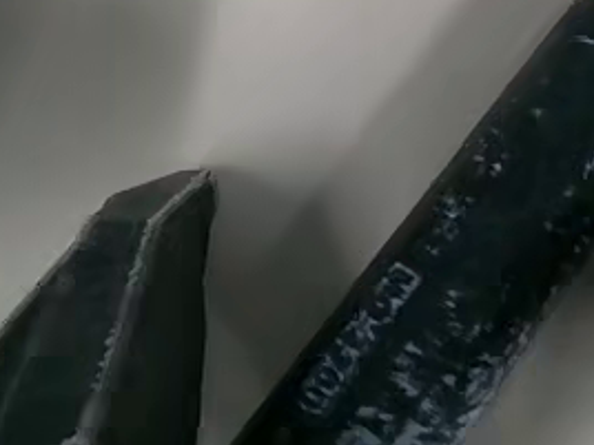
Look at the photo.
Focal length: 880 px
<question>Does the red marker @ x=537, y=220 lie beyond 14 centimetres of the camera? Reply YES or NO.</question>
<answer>NO.</answer>
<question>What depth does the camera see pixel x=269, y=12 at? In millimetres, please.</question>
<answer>I'd estimate 107 millimetres.</answer>
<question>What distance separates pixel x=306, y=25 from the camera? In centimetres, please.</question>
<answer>Roughly 10.7 centimetres from the viewpoint.</answer>
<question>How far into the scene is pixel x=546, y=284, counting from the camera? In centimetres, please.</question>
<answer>Roughly 8.7 centimetres from the viewpoint.</answer>
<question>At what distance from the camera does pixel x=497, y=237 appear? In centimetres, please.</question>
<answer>Approximately 8.6 centimetres.</answer>
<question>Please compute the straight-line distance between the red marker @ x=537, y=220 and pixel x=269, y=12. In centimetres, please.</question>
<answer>approx 4.3 centimetres</answer>
